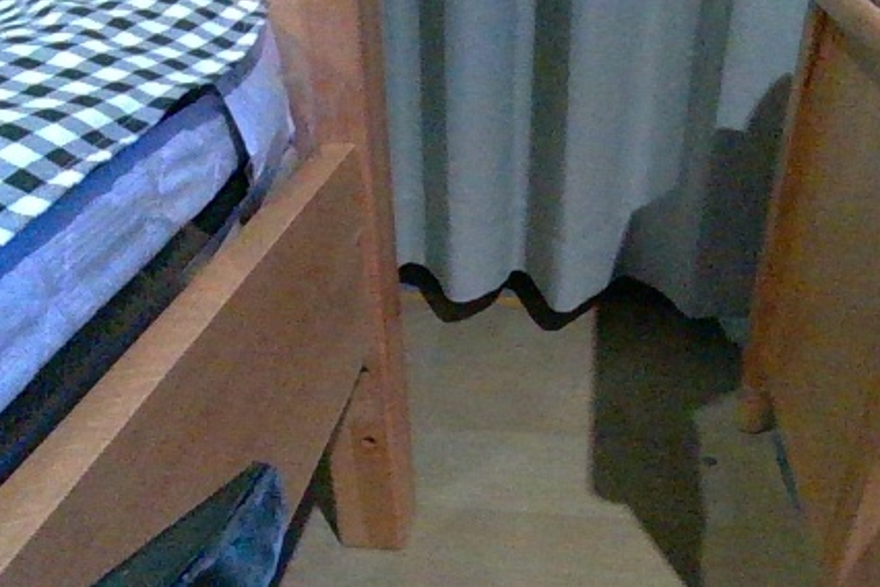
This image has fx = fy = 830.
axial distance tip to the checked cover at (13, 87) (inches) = 9.9
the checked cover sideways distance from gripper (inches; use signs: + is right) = -8.5
